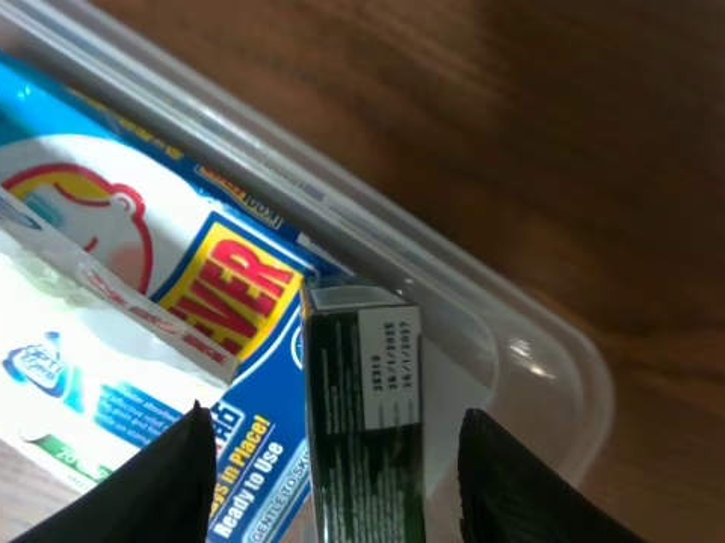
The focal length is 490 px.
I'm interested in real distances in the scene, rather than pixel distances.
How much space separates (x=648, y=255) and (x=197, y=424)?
206 millimetres

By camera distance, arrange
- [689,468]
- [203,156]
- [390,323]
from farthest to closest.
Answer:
[689,468] > [203,156] > [390,323]

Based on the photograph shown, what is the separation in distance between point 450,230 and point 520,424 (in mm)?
90

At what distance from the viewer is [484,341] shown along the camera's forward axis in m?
0.208

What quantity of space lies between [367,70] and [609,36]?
10.2cm

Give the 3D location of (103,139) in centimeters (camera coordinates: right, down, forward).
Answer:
(-8.1, -4.1, 14.8)

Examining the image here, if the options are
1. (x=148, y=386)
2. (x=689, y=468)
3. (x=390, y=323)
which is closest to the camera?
(x=390, y=323)

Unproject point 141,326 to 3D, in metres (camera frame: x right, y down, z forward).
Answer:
(-0.059, 0.015, 0.128)

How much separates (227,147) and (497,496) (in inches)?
6.00

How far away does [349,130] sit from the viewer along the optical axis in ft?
0.623

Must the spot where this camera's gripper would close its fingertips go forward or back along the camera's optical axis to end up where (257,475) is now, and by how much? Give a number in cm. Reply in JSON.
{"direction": "forward", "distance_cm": 6.8}

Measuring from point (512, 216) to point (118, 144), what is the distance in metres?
0.150

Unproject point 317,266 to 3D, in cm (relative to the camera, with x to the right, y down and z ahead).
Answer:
(-1.5, -0.2, 16.5)

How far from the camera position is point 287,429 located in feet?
0.537

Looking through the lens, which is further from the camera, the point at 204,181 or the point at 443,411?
the point at 443,411

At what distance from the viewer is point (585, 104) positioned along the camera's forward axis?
0.675 ft

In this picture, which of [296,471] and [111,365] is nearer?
[111,365]

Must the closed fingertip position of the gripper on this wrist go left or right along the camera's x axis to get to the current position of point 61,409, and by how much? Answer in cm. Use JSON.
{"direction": "left", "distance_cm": 7.5}

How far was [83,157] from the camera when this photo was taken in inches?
5.80

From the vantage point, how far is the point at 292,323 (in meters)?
0.164

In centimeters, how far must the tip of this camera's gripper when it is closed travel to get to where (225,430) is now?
7.9

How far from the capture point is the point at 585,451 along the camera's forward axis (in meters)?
0.222

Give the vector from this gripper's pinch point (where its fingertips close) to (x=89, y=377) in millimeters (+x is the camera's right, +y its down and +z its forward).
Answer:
(-67, -6, 31)

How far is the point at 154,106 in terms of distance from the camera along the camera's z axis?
6.94 inches

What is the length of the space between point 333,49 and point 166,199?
0.087 m

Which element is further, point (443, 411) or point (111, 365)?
point (443, 411)

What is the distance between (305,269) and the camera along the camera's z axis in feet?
0.536
